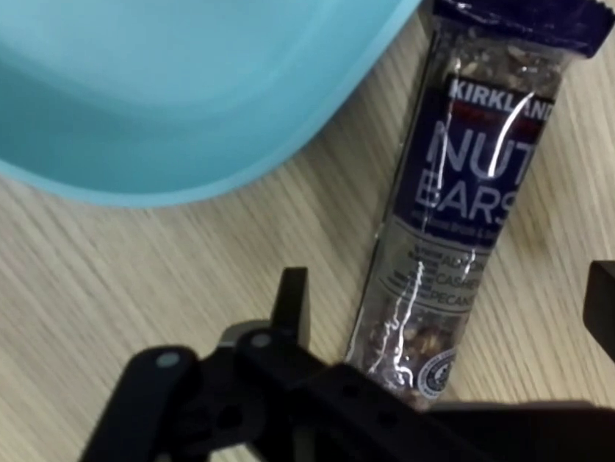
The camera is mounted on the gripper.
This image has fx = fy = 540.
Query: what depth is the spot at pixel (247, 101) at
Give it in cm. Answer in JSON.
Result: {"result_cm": 15.8}
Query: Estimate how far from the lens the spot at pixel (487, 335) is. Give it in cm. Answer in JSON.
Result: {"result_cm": 19.2}
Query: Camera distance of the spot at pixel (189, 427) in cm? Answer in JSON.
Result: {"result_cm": 10.1}
